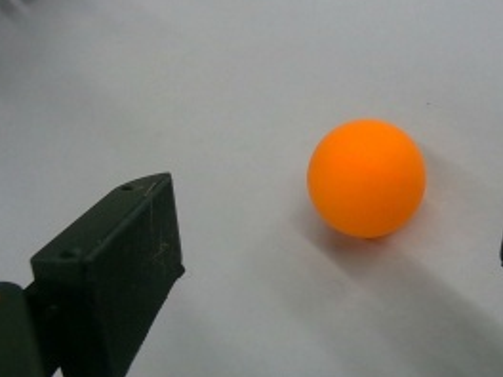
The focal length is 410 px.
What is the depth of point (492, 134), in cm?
16.0
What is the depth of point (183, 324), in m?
0.151
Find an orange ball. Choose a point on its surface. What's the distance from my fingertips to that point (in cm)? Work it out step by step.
Where the fingertips would meet: at (344, 235), depth ≈ 11.2 cm
Orange ball: at (366, 174), depth ≈ 12.8 cm
Forward = object depth - fingertip depth = 12.8 - 11.2 = 1.6 cm
Right of the fingertips ≈ 0.8 cm
Down from the fingertips ≈ -1.8 cm
Straight-line distance = sqrt(forward^2 + right^2 + down^2) = sqrt(1.6^2 + 0.8^2 + (-1.8)^2) = 2.5 cm
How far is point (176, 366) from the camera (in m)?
0.143
